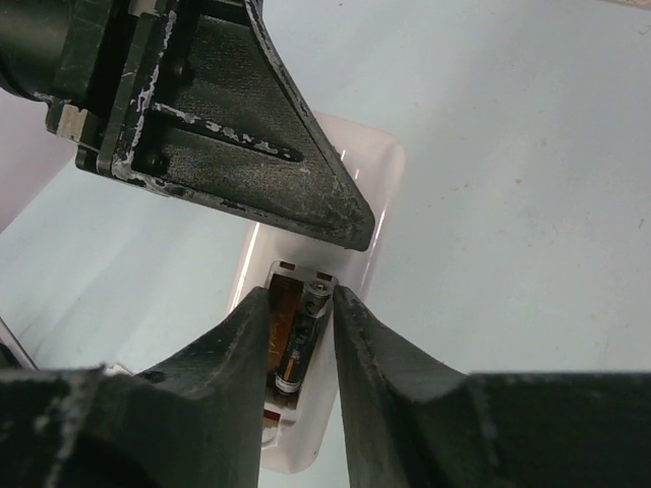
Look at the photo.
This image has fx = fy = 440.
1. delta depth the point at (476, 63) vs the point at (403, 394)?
44 cm
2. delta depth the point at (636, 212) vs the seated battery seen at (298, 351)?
24 cm
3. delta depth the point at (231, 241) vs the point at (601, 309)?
11 cm
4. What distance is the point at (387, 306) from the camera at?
41 cm
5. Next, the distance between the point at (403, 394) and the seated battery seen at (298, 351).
10 cm
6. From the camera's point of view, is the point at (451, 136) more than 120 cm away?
no
